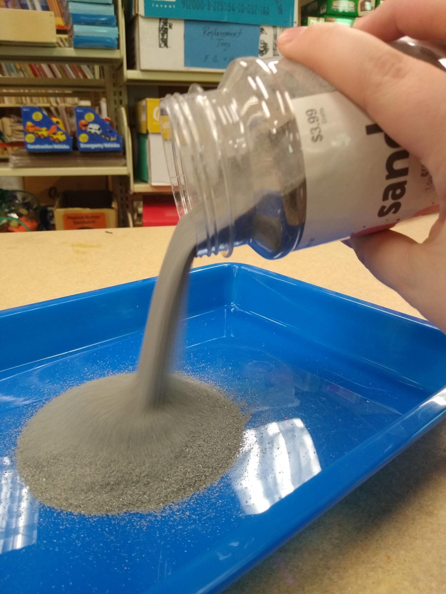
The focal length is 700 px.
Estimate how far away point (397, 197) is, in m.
0.950
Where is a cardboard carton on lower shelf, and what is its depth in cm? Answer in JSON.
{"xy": [85, 211], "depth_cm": 211.8}
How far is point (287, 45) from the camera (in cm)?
95.3
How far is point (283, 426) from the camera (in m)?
1.094
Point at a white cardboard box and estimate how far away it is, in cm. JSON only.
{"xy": [171, 44], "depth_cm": 194.5}
